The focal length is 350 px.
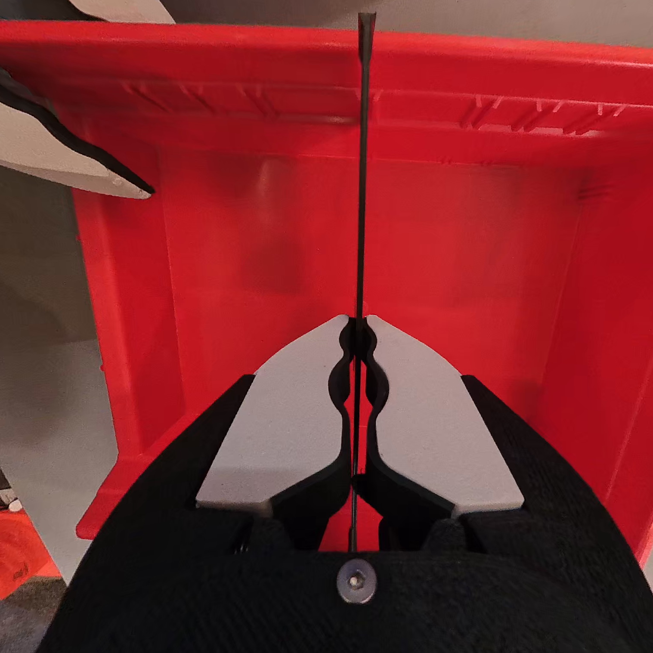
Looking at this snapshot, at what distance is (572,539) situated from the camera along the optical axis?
53mm

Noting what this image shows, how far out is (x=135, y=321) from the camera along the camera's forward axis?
0.725ft

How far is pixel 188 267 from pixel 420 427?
0.695ft

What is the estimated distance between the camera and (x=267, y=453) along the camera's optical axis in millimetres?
74

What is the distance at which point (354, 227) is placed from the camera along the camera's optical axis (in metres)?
0.223

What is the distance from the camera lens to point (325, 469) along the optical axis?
2.72 inches

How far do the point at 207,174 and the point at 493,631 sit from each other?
246 mm

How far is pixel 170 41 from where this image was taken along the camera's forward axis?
0.395ft

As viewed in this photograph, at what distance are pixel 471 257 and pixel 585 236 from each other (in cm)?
6.5

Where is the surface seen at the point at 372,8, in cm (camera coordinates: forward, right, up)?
(19.5, 2.7, 17.2)

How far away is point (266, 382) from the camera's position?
0.309 ft

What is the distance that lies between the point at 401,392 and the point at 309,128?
0.144 m

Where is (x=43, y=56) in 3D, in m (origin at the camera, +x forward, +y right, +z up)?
(0.136, -0.097, 0.093)

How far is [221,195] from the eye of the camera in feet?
0.752

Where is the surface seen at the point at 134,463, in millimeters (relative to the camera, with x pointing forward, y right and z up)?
(229, -119, -88)

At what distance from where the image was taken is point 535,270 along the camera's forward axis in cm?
21.2

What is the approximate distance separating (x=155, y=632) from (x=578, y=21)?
0.291 meters

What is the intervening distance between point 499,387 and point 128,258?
0.826ft
